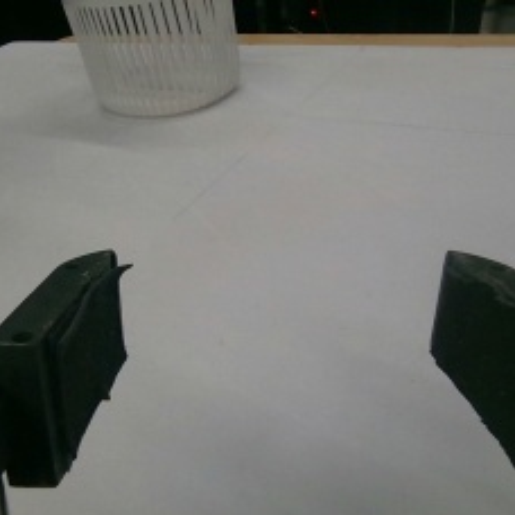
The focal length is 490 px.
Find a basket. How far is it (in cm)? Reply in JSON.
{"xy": [152, 57], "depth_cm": 33.7}
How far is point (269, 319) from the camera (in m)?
0.196
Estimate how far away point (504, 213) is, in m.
0.222
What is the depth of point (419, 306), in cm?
19.0
